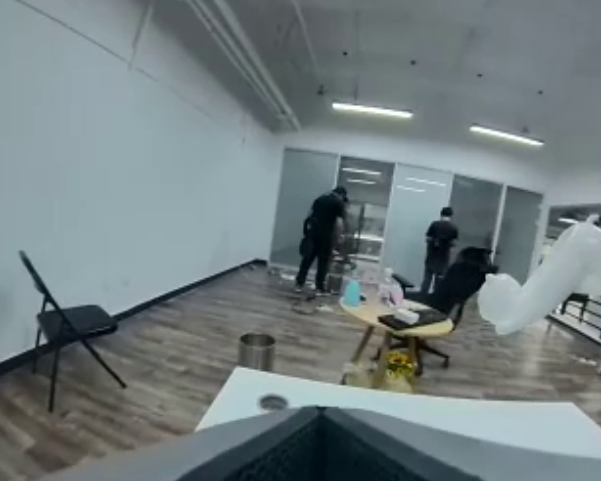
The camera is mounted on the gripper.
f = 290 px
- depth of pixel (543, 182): 456 cm
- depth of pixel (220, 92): 359 cm
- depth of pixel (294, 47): 411 cm
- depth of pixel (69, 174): 177 cm
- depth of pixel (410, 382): 154 cm
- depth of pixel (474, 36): 308 cm
